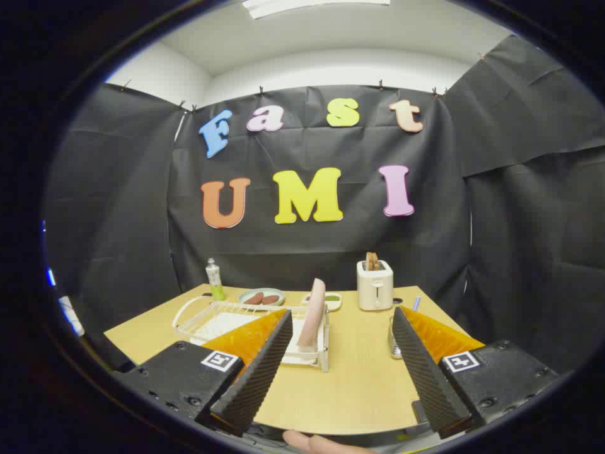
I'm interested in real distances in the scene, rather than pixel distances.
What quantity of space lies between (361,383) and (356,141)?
1.141 m

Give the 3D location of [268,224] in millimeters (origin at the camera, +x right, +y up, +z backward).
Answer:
(-178, 13, -1036)

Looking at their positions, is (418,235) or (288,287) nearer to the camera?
(418,235)

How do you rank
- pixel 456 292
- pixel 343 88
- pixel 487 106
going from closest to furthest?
pixel 487 106, pixel 456 292, pixel 343 88

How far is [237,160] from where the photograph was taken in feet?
3.485

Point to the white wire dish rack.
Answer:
(215, 314)

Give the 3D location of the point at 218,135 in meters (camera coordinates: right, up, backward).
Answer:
(-0.565, 0.652, -1.082)

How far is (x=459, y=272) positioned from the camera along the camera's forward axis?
0.825 metres

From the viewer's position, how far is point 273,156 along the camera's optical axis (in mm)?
1033

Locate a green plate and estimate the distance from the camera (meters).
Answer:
(261, 296), 0.818 meters

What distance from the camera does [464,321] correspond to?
0.745 m

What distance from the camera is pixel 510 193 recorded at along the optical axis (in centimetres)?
49.4

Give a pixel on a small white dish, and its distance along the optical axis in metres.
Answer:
(332, 301), 0.721 metres

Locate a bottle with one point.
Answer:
(215, 280)

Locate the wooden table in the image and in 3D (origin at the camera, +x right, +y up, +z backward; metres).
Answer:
[350,378], at (0.075, -0.359, -0.296)

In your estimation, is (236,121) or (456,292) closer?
(456,292)

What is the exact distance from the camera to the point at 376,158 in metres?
0.945

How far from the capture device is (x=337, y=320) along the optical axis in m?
0.589

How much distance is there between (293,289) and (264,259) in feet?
0.764

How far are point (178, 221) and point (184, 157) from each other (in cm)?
47.1

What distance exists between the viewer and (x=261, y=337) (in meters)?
0.102

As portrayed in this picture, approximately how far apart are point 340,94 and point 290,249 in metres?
1.093

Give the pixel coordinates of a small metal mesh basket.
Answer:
[394,344]
